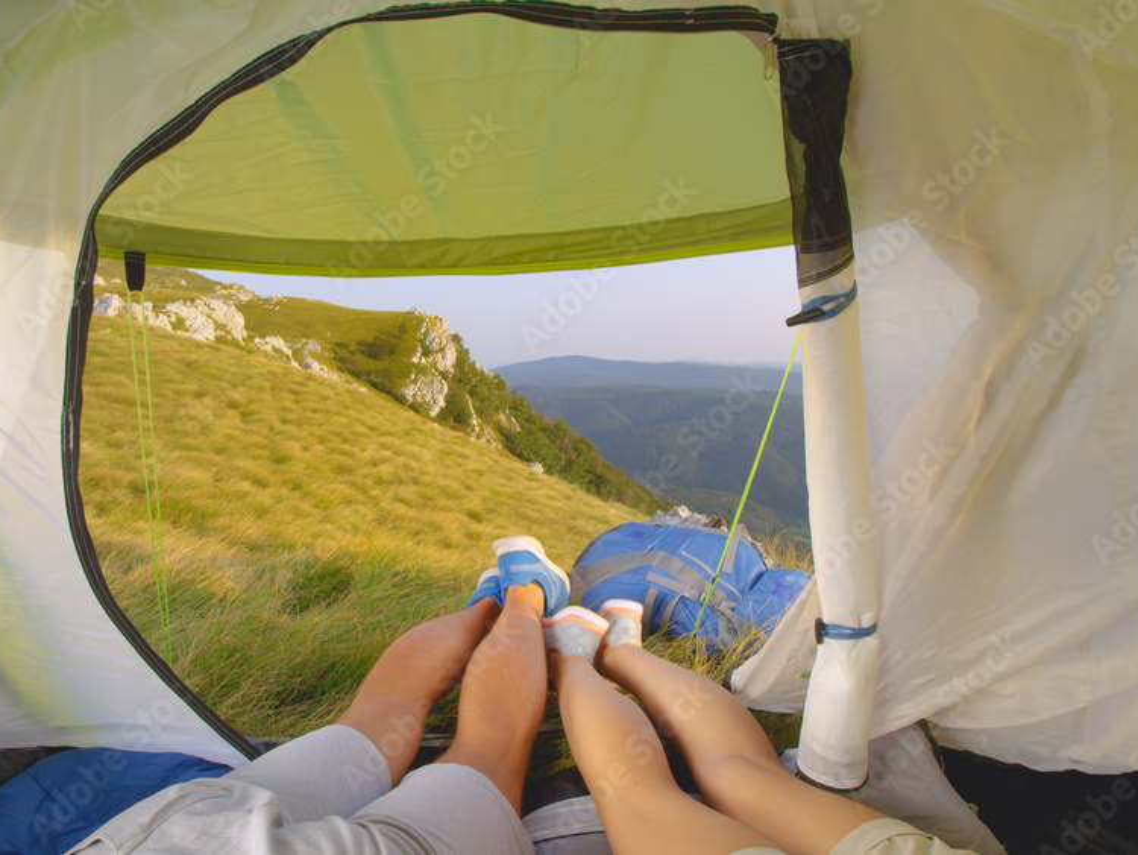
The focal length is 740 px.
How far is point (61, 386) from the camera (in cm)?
134.0
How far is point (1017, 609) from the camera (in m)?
1.276
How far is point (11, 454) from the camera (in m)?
1.354
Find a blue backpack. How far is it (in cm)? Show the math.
Location: (685, 580)
Edge pixels: (575, 562), (794, 599)
Size in the image = sqrt((794 - 575)^2 + (599 - 562)^2) = 222 px
Real size: about 58.0 cm
Distance = focal length * real size / size in the image = 740 * 58.0 / 222 = 193.3 cm
